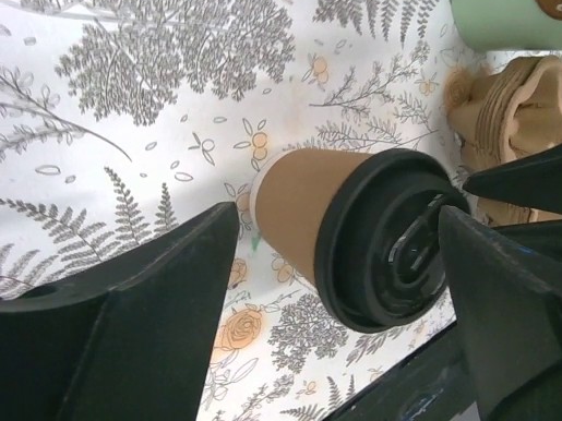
Q: To push the black lid off the nearer of the photo's left and right edges, which side of it do I poke, left or right?
A: left
Q: Which border of the frame, left or right, lies furthest from the black lid?
A: left
